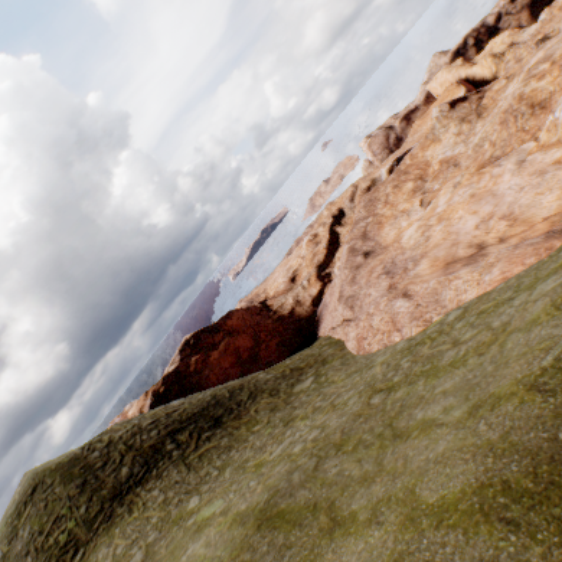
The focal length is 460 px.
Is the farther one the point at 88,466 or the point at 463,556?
the point at 88,466

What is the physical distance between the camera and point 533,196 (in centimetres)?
2318

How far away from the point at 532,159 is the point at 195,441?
23257mm

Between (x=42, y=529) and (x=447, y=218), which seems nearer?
(x=42, y=529)

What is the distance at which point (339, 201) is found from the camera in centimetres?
6882

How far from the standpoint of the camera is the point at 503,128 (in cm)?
3139

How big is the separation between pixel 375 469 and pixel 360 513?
5.73 feet

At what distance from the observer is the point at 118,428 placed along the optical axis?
29.7 metres

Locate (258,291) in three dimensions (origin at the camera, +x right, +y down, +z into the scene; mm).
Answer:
(-3870, 1503, 73297)

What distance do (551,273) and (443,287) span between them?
6.75m

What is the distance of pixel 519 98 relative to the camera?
2937 centimetres

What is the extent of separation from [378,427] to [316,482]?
257 cm

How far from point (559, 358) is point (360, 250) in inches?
1193

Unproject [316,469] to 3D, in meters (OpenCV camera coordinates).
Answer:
(0.97, 5.77, 15.27)

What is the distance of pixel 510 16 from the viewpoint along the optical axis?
77.2m

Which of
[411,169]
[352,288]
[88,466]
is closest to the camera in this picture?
[88,466]

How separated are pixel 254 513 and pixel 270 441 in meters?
6.88

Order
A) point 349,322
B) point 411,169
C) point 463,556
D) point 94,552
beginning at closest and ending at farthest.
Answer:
point 463,556 < point 94,552 < point 349,322 < point 411,169

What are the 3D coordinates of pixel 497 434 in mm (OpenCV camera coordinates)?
(4101, 2907, 9939)

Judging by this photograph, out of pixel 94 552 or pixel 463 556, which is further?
pixel 94 552

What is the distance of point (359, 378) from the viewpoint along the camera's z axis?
22.1 m

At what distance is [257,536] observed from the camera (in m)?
13.3

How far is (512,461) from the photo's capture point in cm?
913
